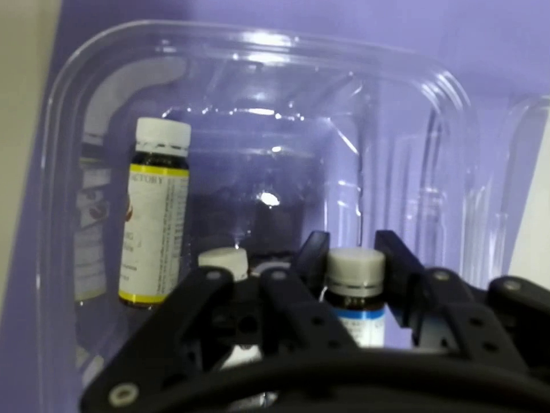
**Question:** Pixel (343, 189) to the small bottle located at (357, 273), how far?
**Answer:** approx 0.087 m

**Question:** Estimate the distance that separates pixel (58, 146) and pixel (327, 18).
**Answer:** Straight line: 0.142 m.

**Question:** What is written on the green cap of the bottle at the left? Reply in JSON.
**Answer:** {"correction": "The cap of the bottle at the left is white, not green, and no writing can be made out on it."}

**Question:** What's the camera's distance to the small bottle located at (357, 273)?
**Answer:** 0.143 m from the camera.

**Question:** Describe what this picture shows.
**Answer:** A black robotic gripper reaches into a clear plastic container holding small white-capped bottles, set on a purple surface.

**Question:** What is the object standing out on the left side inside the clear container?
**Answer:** It is a small dark bottle with a white cap and a white label edged in yellow.

**Question:** What's the length of the vector from pixel (94, 316) to pixel (347, 24)?
**Answer:** 0.189 m or so.

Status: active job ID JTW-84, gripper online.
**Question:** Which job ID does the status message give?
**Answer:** JTW-84

